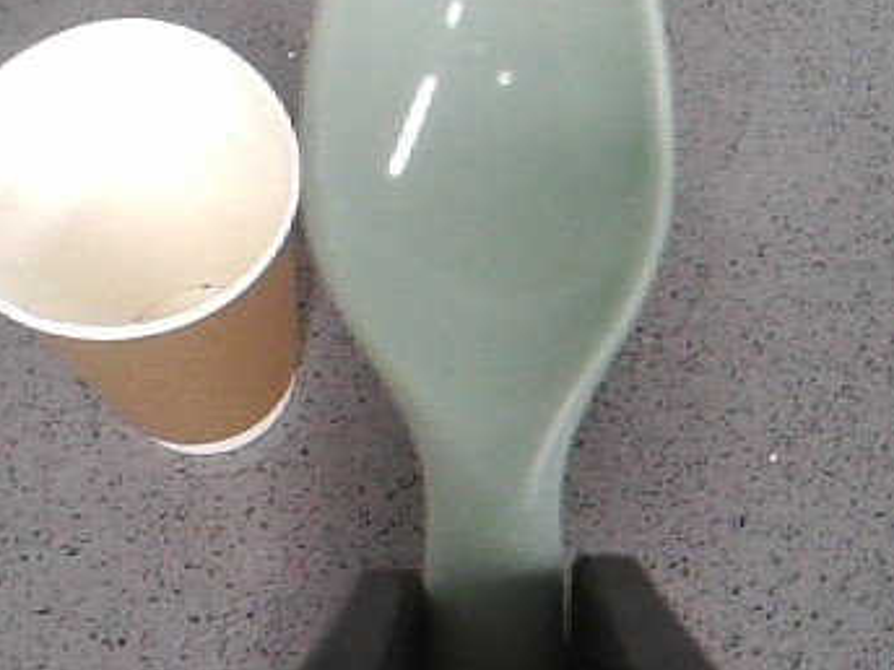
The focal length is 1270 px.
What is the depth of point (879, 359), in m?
0.442
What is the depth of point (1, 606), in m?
0.398
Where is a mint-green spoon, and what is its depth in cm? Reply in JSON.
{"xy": [484, 84], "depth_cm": 12.5}
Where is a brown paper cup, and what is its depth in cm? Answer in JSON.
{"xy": [115, 175], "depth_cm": 36.6}
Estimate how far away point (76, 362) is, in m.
0.322
